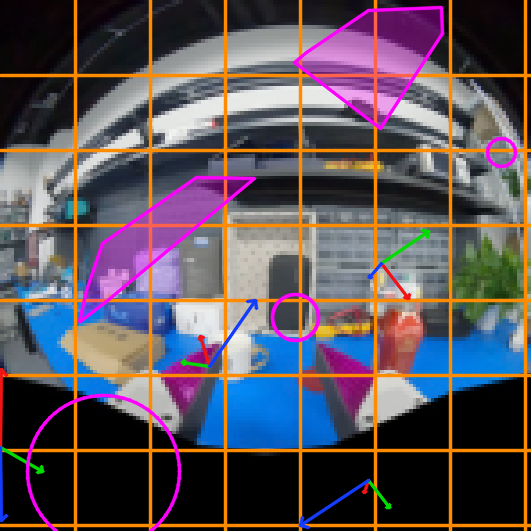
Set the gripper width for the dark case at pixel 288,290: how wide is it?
10.4 cm.
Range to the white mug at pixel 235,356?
33.9 cm.
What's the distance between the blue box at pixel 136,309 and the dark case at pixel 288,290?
42.1 cm.
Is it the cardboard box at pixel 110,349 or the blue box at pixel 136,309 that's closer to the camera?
The cardboard box.
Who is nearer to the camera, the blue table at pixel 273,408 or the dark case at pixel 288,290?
The blue table.
